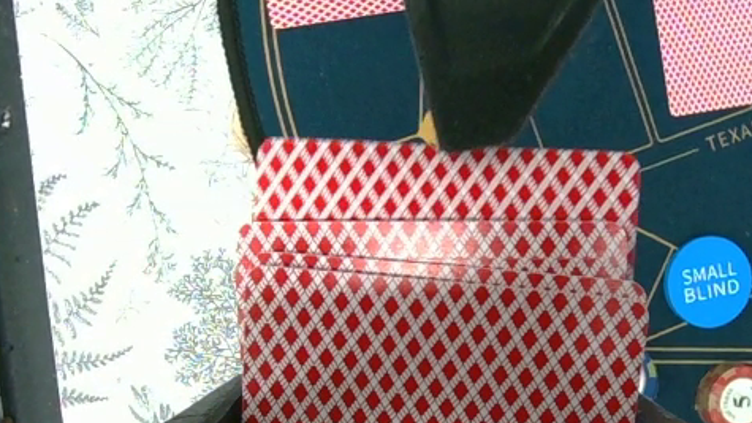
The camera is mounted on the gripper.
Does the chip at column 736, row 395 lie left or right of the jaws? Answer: Right, that's it.
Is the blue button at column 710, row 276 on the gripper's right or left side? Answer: Easy: right.
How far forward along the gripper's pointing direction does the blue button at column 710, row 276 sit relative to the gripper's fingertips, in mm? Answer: Roughly 167 mm ahead of the tips.
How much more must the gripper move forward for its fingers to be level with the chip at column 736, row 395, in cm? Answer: 11.6 cm more.
